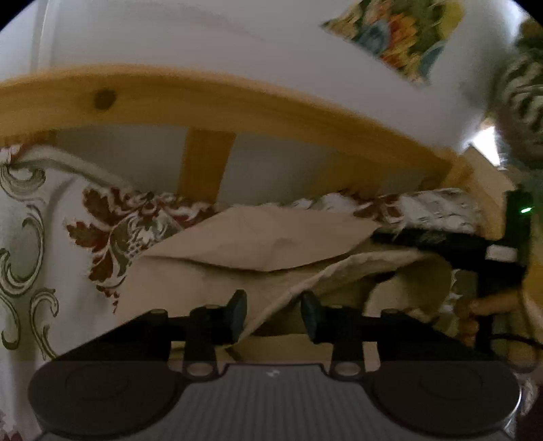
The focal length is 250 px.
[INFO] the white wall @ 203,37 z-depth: 0.202 m
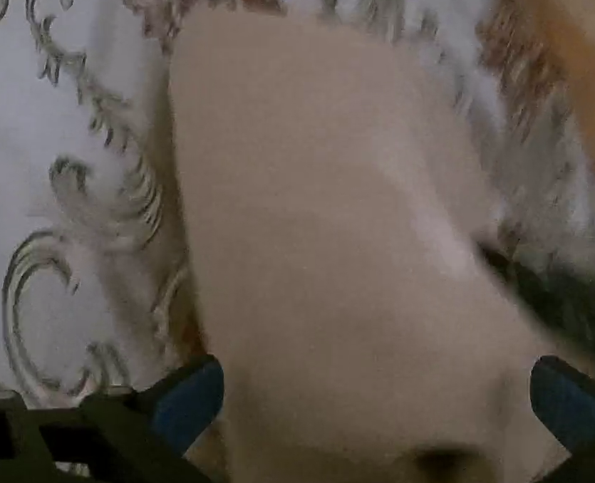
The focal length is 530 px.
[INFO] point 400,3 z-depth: 0.480 m
